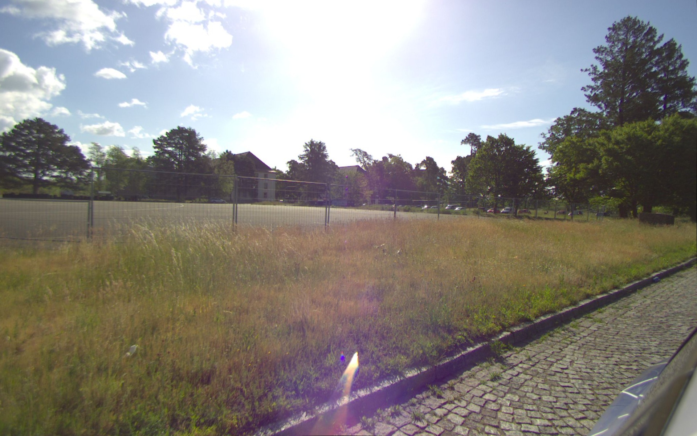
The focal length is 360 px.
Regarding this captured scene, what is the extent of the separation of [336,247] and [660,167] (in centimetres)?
4700

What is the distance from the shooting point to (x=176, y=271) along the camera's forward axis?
5.17m

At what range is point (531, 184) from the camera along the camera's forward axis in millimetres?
47062

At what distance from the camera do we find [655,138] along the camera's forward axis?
1443 inches

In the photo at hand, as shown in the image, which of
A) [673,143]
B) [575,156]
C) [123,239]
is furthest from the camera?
[575,156]

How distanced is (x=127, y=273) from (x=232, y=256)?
1696 mm

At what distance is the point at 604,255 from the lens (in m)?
9.10

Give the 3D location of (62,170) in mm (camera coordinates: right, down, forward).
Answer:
(-60243, -8986, 77293)

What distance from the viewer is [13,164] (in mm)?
70711

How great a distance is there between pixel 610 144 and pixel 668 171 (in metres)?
6.55

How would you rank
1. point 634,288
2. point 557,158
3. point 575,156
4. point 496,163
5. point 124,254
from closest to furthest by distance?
point 124,254, point 634,288, point 575,156, point 557,158, point 496,163

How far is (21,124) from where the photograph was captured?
243ft

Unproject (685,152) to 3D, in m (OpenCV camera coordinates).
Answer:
(36.28, -6.24, 38.25)

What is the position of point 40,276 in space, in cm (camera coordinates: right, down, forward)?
(-437, 86, 519)

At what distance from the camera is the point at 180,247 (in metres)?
5.47

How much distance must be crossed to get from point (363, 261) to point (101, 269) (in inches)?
177

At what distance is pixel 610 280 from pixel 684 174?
38361mm

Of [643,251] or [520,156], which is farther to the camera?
[520,156]

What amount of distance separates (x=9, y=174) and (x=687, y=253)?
96635 millimetres

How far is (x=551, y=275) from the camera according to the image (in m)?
6.86

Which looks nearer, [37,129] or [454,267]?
[454,267]

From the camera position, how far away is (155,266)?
5.29 m

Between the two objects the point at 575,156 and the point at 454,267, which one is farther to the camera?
the point at 575,156
